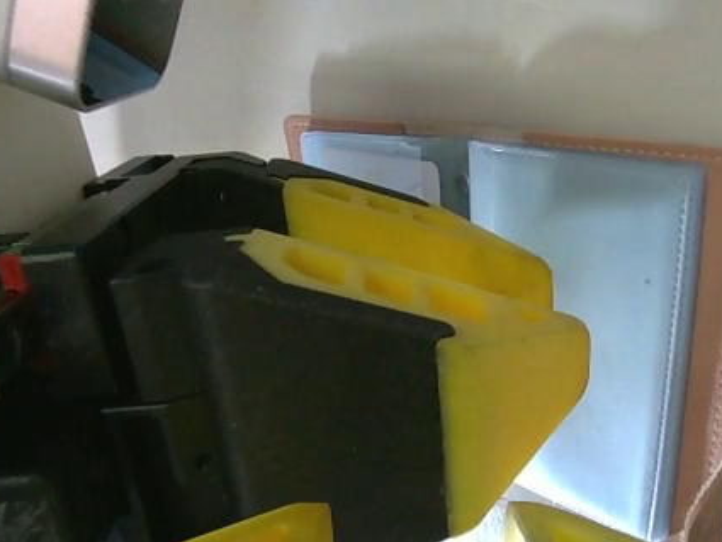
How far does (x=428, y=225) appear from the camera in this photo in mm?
145

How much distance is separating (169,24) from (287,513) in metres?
0.09

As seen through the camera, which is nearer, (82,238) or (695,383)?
(82,238)

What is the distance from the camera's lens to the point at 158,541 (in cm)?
10.8

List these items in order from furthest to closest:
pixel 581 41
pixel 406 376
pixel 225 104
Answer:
pixel 225 104, pixel 581 41, pixel 406 376

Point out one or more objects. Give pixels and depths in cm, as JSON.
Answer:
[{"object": "holder", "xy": [617, 299], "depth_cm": 14.7}]

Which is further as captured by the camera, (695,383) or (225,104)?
(225,104)

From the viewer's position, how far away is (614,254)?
14.5cm

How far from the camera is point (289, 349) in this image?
3.64 inches

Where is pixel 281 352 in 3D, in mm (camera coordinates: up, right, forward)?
(-11, -11, 93)

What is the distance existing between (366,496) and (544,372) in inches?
1.35

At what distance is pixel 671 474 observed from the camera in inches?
5.83

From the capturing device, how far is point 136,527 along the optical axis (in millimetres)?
107

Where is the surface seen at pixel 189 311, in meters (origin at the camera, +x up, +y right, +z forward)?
(-0.006, -0.024, 0.095)

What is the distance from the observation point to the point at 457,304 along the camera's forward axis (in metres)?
0.11

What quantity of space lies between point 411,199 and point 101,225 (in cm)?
7.7

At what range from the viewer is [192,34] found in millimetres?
282

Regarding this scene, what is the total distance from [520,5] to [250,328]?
0.358ft
